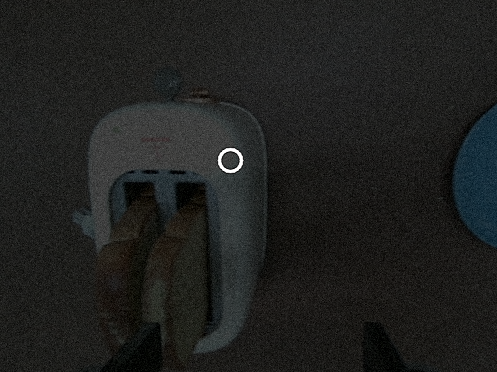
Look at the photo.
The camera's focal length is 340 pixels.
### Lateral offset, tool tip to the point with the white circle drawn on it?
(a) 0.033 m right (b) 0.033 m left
(b)

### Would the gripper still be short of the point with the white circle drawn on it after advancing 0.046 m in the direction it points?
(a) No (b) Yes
(b)

